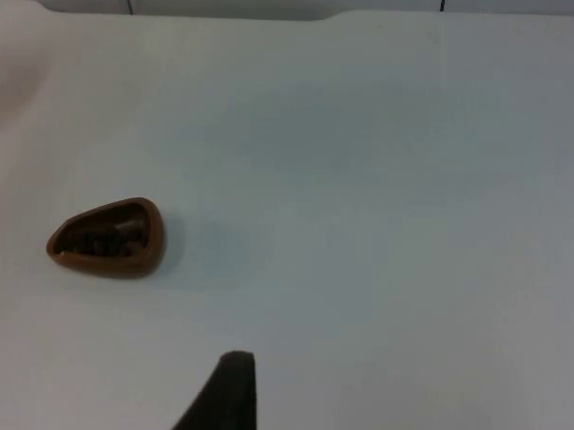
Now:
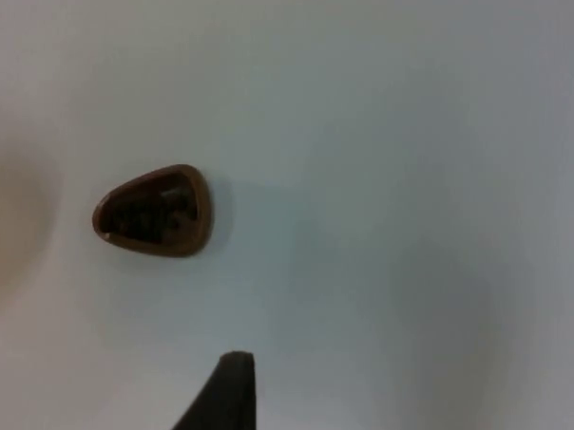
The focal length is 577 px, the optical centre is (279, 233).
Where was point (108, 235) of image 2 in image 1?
[63, 253]
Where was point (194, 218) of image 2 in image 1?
[146, 245]
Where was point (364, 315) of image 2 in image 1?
[308, 319]
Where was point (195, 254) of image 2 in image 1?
[144, 277]
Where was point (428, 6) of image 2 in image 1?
[350, 102]
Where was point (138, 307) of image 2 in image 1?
[83, 322]
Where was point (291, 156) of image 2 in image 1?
[239, 199]
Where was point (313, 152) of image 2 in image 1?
[258, 196]
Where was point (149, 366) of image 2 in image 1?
[89, 375]
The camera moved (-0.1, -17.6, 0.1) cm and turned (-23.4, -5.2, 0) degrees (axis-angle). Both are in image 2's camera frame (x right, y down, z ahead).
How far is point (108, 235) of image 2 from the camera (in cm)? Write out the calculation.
In image 1: (63, 253)
Lens distortion: small
Corrected for the turn = (63, 253) rotated by (23.4, 5.2, 0) degrees = (108, 10)
Parallax in y = 10 - 235 = -225 px
Pixels from centre = 10 - 233 = -223 px
Depth = (focal length · move down - pixels from centre · move ahead) / parallax = (577 · (-17.6) - (-223) · 0.1) / (-225) = (-10155.2 - (-22.3)) / (-225) = -10132.9 / (-225) = 45.0 cm
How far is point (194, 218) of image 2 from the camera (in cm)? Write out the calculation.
In image 1: (146, 245)
Lens distortion: small
Corrected for the turn = (146, 245) rotated by (23.4, 5.2, 0) degrees = (193, -1)
Parallax in y = -1 - 218 = -219 px
Pixels from centre = -1 - 233 = -234 px
Depth = (focal length · move down - pixels from centre · move ahead) / parallax = (577 · (-17.6) - (-234) · 0.1) / (-219) = (-10155.2 - (-23.4)) / (-219) = -10131.8 / (-219) = 46.3 cm
